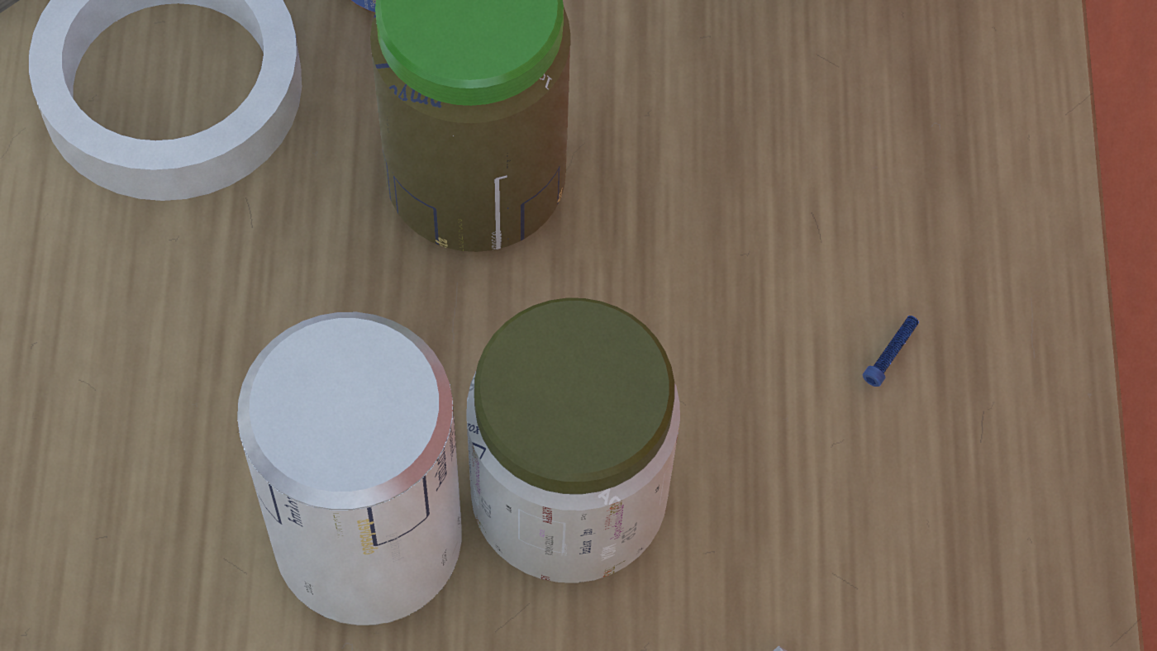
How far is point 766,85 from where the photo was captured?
2.941 ft

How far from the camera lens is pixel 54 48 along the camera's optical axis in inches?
34.19

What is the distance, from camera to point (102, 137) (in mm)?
852

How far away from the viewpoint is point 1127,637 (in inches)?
31.64

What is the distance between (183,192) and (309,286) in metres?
0.061

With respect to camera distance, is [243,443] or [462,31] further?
[462,31]

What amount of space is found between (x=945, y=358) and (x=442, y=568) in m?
0.205

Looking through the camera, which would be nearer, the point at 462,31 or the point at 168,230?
the point at 462,31

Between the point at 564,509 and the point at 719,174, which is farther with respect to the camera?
the point at 719,174

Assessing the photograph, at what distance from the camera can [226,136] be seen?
0.854m

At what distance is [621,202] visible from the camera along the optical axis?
2.863ft

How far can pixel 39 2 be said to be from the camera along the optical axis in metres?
0.905

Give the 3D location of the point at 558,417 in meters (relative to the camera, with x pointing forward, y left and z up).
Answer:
(0.729, 0.006, -0.029)

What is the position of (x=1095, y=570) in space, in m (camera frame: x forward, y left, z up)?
(0.814, -0.183, -0.087)

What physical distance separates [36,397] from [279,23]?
0.555 ft

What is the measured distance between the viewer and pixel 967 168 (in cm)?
88.3

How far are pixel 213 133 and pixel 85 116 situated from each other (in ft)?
0.159
